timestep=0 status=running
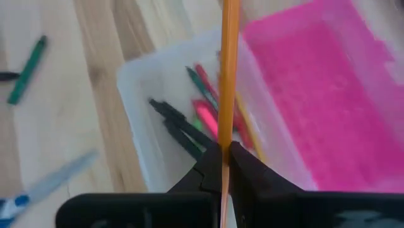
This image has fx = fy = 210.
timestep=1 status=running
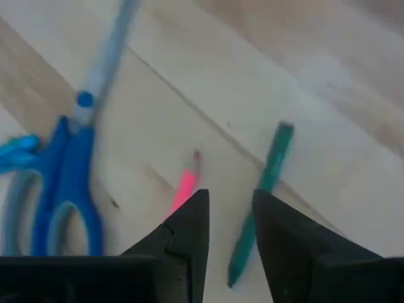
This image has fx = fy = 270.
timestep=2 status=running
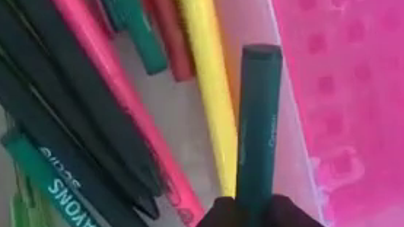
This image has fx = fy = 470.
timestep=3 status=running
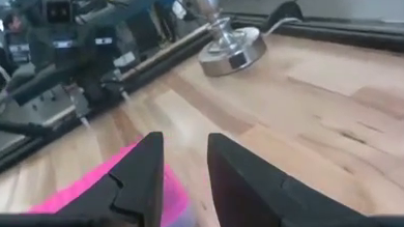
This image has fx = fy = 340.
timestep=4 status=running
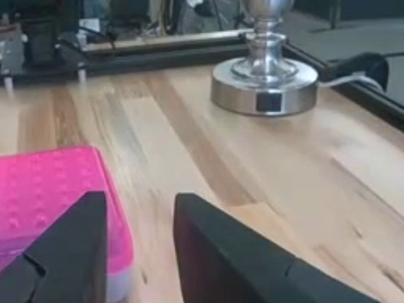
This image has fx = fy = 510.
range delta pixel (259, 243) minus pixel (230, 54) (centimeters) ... -72.4
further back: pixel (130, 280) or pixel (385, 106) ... pixel (385, 106)
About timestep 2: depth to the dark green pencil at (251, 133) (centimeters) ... 9.8
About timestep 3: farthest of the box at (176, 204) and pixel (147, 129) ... pixel (147, 129)
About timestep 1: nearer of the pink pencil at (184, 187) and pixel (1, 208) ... pink pencil at (184, 187)
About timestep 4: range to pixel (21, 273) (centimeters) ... 6.7
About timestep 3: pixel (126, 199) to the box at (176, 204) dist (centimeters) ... 26.0
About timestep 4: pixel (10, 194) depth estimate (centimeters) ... 33.0
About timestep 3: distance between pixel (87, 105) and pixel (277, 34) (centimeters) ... 43.5
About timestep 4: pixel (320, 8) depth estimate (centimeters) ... 403.2
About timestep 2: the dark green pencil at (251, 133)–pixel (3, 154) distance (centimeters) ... 10.4
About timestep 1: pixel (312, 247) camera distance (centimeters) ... 6.2
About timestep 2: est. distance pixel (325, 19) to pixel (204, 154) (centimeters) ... 7.1
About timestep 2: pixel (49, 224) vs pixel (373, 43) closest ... pixel (49, 224)
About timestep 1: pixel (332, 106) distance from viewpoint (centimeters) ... 13.2
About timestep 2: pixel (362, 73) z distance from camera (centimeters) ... 19.4
